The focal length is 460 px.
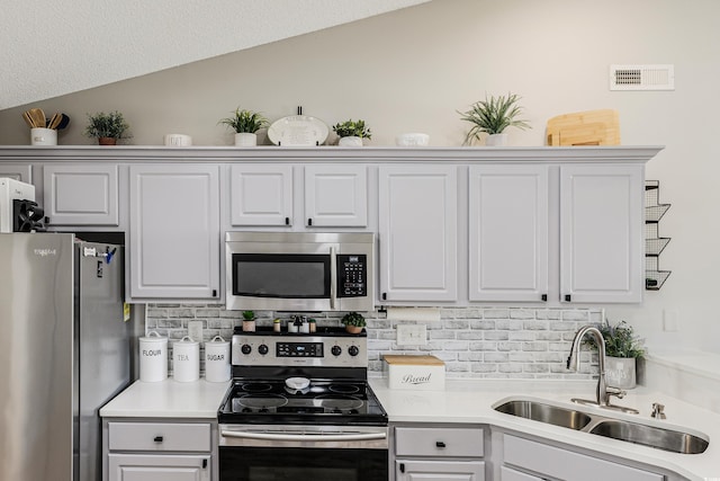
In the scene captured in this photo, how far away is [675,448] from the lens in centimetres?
202

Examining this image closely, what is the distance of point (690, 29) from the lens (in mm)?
2689

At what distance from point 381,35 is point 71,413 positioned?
253 cm

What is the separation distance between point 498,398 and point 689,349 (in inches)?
47.6

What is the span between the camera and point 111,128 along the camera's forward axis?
262 cm

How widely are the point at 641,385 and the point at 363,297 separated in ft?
5.44

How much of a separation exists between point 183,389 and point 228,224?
91 cm

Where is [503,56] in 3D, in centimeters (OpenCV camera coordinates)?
(86, -110, 277)

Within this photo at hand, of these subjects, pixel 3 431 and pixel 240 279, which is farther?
pixel 240 279

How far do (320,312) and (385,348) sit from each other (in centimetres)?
46

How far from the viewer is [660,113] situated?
8.83ft

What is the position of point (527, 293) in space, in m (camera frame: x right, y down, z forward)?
(0.87, 0.28, 2.40)

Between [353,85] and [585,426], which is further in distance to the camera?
[353,85]

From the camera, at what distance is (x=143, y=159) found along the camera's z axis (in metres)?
2.44

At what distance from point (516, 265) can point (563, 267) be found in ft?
0.77

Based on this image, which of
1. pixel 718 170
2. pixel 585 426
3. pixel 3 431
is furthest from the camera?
pixel 718 170

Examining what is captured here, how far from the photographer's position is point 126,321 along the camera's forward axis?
2.54m

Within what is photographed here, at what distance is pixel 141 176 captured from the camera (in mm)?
2432

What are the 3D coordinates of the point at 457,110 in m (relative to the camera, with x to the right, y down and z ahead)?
(0.59, -0.78, 2.77)

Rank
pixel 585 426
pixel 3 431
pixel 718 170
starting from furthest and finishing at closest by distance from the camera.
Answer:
pixel 718 170 > pixel 585 426 > pixel 3 431

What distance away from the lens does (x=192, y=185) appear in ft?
7.98

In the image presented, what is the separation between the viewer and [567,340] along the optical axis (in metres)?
2.70
